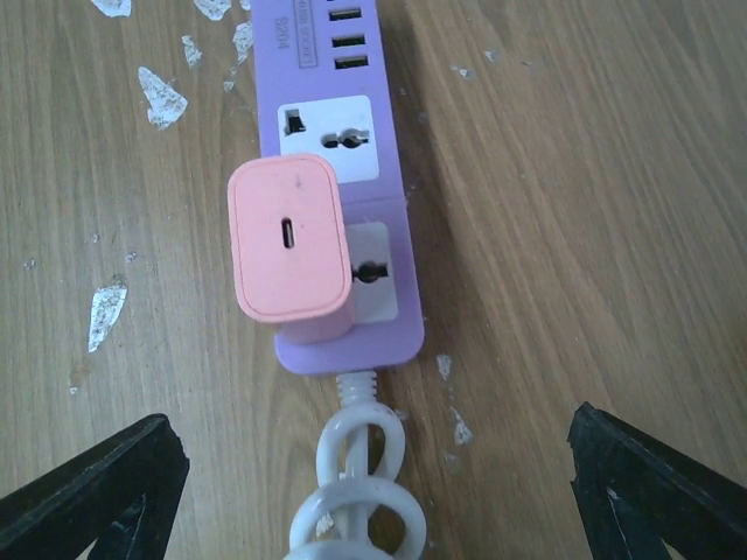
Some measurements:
**Starting a slow upward pan at the bottom of the picture, which would a viewer see before the other: the pink plug near x=292, y=240 or the purple strip near x=391, y=338?**
the purple strip

**Using top-left origin pixel coordinates, which of the purple strip near x=391, y=338 or the pink plug near x=292, y=240 has the minimum vertical coordinate?**
the pink plug

